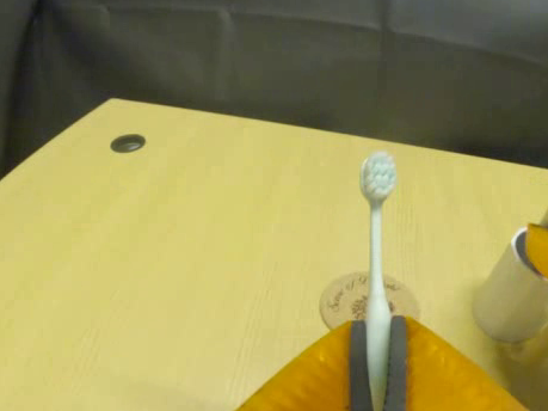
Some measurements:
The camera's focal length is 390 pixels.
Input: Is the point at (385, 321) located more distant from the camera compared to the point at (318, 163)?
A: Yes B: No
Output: B: No
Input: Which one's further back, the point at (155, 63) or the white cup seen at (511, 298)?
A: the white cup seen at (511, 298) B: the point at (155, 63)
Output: B: the point at (155, 63)
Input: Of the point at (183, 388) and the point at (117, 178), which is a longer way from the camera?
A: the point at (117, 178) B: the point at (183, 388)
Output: A: the point at (117, 178)
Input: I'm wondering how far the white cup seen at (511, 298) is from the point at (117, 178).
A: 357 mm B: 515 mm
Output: B: 515 mm
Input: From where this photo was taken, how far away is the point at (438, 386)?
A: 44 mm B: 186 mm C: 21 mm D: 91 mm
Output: D: 91 mm
